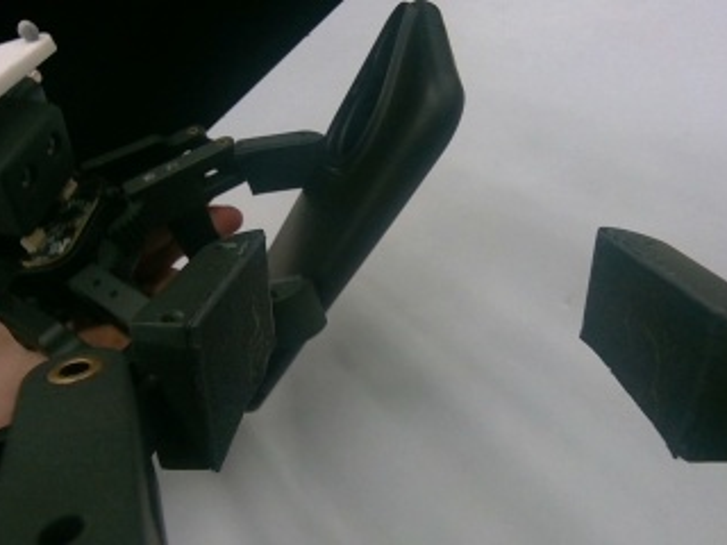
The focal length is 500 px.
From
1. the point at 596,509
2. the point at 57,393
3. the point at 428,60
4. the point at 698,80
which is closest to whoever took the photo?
the point at 57,393

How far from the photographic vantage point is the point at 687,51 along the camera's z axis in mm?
292

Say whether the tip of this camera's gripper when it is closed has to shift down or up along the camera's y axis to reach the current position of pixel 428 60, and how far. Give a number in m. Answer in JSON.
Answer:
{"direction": "up", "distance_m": 0.062}

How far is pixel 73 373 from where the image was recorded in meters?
0.074

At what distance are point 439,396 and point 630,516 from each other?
0.316 feet

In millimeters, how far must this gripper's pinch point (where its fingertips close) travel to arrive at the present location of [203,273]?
50

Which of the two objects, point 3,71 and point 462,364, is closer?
point 3,71

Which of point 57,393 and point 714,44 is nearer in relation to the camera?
point 57,393

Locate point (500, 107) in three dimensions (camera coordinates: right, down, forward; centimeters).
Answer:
(9.7, -11.5, 34.0)

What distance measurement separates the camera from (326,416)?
27.2cm

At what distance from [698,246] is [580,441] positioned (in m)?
0.111

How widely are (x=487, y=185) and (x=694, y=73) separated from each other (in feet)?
0.452

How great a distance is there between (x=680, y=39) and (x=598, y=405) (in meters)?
0.246

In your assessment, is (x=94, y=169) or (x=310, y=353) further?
(x=310, y=353)

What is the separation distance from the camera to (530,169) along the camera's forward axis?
0.981ft

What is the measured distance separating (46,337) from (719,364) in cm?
18.8

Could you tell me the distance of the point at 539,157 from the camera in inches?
11.85

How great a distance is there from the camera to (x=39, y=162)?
0.583 ft

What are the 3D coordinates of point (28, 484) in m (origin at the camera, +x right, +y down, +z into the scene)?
(-0.035, 0.023, 0.054)

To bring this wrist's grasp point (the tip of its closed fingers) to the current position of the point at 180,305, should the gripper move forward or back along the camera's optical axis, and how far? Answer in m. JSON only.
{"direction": "back", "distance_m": 0.035}

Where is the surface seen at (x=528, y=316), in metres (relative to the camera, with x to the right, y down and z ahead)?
(0.085, 0.023, 0.248)

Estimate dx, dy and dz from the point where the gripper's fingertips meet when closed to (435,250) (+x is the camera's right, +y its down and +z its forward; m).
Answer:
(0.028, -0.019, 0.187)

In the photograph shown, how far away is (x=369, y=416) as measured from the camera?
0.260 m

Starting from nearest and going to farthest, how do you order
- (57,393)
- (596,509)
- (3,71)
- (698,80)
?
(57,393)
(3,71)
(596,509)
(698,80)

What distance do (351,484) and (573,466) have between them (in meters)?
0.106

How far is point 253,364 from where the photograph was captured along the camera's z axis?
93 millimetres

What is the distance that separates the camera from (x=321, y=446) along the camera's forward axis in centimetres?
26.3
